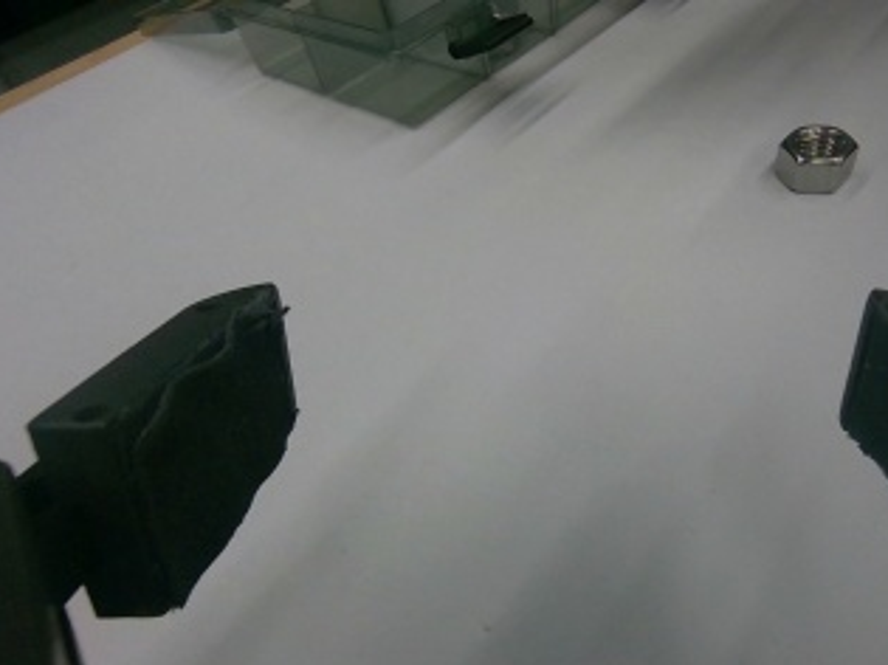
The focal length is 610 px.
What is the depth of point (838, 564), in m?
0.122
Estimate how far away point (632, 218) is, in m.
0.203
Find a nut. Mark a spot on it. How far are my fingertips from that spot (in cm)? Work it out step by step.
Where the fingertips would meet: pixel (578, 349), depth ≈ 11.2 cm
Nut: pixel (816, 150), depth ≈ 19.9 cm
Forward = object depth - fingertip depth = 19.9 - 11.2 = 8.7 cm
Right of the fingertips ≈ 8.6 cm
Down from the fingertips ≈ -6.3 cm
Total distance = sqrt(forward^2 + right^2 + down^2) = sqrt(8.7^2 + 8.6^2 + (-6.3)^2) = 13.8 cm
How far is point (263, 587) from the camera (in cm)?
13.8
